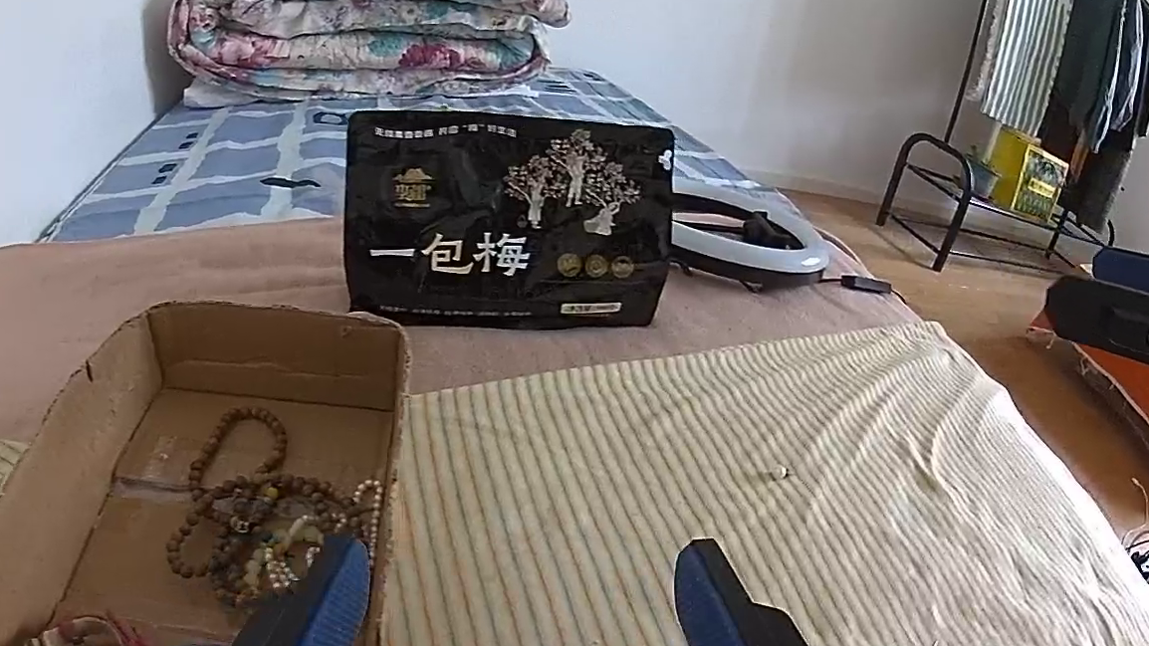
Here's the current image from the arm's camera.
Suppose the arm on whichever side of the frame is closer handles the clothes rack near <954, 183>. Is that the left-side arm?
no

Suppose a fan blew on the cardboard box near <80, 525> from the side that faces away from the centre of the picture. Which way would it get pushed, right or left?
right

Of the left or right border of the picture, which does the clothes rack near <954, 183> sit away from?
left

